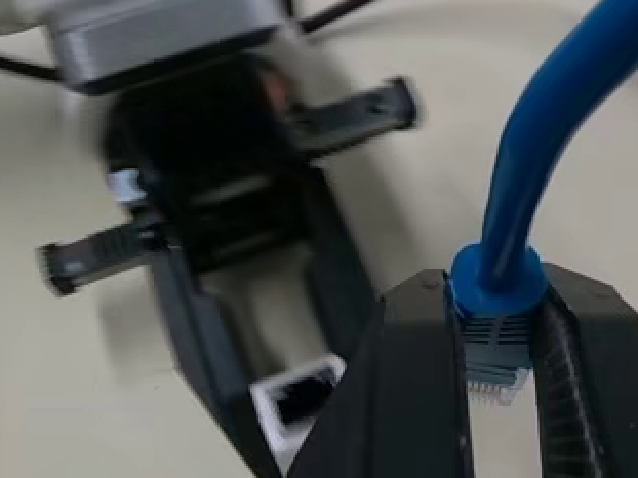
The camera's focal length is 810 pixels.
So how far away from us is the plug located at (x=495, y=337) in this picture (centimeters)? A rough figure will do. Around 9 cm
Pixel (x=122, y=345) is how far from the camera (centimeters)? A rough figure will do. Around 25 cm
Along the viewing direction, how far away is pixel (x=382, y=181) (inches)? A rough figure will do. Around 10 in
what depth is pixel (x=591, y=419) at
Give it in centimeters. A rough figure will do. Around 7 cm
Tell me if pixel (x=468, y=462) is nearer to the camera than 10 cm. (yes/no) Yes
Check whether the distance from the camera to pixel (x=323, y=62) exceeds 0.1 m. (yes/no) Yes
